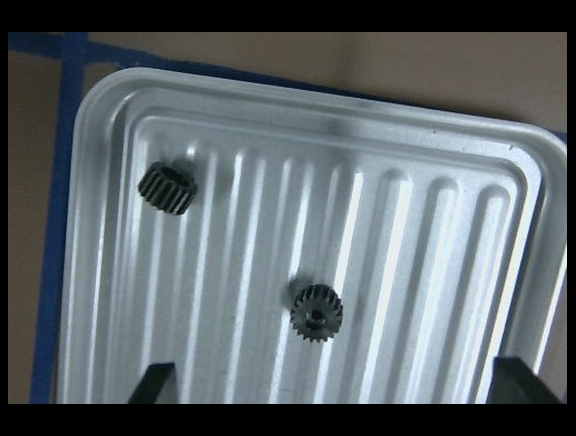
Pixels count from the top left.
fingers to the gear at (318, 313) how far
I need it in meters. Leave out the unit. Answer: 0.058
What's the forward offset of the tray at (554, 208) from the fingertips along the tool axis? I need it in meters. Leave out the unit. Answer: 0.053
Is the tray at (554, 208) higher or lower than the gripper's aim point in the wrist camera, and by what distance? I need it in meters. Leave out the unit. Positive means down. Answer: -0.042
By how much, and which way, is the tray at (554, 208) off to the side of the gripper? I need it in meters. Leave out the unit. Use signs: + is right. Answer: 0.093
